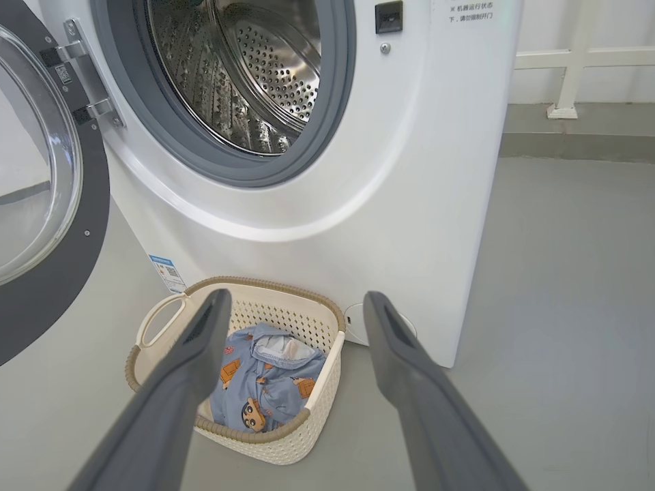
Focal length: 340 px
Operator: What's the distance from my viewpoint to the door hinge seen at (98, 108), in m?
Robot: Its depth is about 0.402 m.
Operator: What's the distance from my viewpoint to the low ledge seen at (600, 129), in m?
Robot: Its depth is about 0.861 m.
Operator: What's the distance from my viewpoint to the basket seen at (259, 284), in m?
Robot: Its depth is about 0.515 m.
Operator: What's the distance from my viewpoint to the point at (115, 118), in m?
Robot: Its depth is about 0.427 m.
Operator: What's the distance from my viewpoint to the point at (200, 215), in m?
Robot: Its depth is about 0.490 m.
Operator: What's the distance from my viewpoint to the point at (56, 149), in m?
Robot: Its depth is about 0.377 m.
